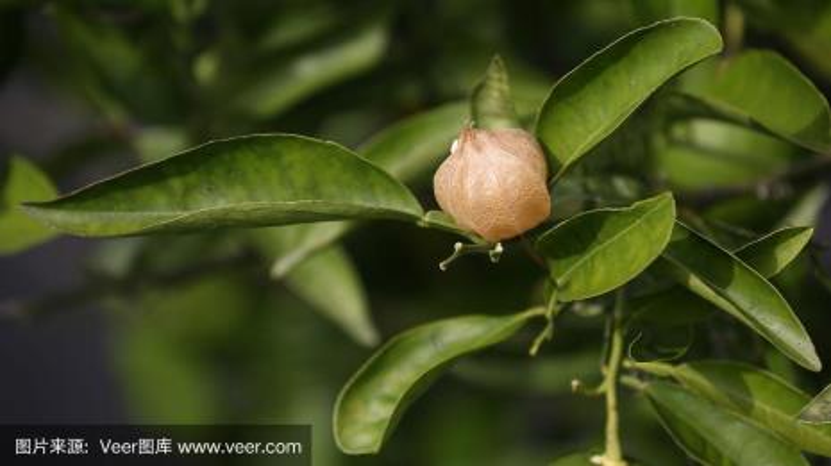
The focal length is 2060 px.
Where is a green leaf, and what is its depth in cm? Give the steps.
Pixel: (235, 191)
Edges: (27, 209), (395, 181)
Span in pixels = √((395 - 27)² + (209 - 181)²) = 369 px
True span ≈ 7.6 cm
Distance = focal length · true span / span in pixels = 2060 · 7.6 / 369 = 42.4 cm
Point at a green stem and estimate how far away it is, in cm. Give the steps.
Pixel: (613, 386)
Edges: (612, 465), (621, 291)
Span in pixels = √((621 - 612)² + (465 - 291)²) = 174 px
True span ≈ 3.6 cm
Distance = focal length · true span / span in pixels = 2060 · 3.6 / 174 = 42.6 cm
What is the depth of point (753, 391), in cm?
43.5
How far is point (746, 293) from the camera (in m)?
0.41
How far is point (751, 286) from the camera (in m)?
0.41
